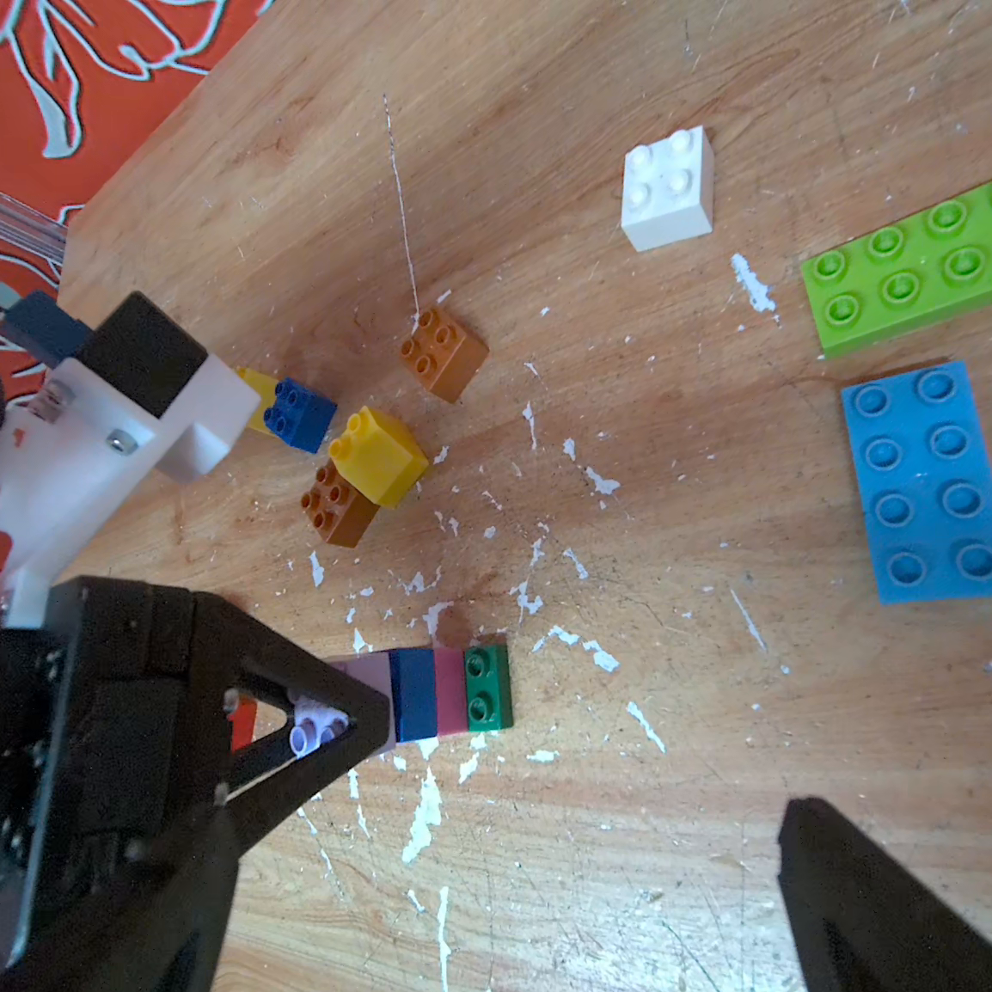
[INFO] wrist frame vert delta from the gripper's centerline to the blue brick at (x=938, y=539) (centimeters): up by 0.5
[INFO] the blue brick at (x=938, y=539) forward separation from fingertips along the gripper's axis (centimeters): 8.2
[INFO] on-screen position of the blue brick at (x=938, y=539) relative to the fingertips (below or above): above
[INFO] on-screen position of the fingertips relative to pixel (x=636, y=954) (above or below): above
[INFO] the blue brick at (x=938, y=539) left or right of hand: right
